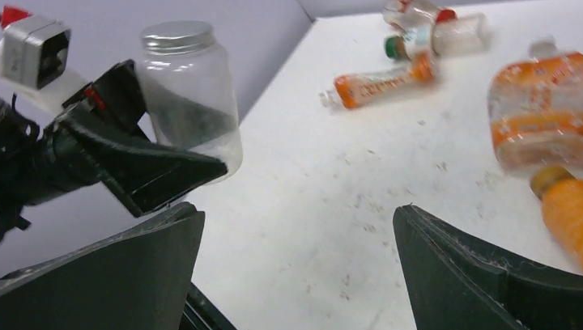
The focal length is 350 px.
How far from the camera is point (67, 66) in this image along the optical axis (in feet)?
2.13

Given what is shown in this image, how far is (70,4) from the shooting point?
0.63 metres

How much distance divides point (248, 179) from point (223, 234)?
0.12 m

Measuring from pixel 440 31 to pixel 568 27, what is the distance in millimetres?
180

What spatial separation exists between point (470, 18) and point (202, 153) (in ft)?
1.67

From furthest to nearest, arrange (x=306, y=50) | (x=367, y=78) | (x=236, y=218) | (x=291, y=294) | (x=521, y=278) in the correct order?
1. (x=306, y=50)
2. (x=236, y=218)
3. (x=367, y=78)
4. (x=291, y=294)
5. (x=521, y=278)

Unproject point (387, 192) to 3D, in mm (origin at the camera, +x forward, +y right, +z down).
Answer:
(517, 143, 40)

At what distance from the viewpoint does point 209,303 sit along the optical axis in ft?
1.95

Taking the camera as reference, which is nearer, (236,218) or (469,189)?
(469,189)

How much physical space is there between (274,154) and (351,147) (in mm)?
175

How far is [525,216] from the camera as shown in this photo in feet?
1.29

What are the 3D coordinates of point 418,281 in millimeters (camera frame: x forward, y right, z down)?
(119, 44, 40)

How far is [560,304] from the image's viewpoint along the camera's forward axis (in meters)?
0.05

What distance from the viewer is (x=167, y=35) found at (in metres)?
0.26

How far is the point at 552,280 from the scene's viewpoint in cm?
6.7

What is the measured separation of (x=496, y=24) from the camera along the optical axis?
1.908ft

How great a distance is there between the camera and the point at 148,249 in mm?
100

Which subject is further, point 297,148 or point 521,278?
point 297,148

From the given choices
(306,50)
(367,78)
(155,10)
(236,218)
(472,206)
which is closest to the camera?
(472,206)

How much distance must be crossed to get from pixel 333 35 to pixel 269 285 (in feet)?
1.98

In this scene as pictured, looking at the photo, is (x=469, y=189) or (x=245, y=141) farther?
(x=245, y=141)

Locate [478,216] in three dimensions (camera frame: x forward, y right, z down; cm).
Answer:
(42.4, 23.1, 6.4)

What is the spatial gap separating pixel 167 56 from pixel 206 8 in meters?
0.60
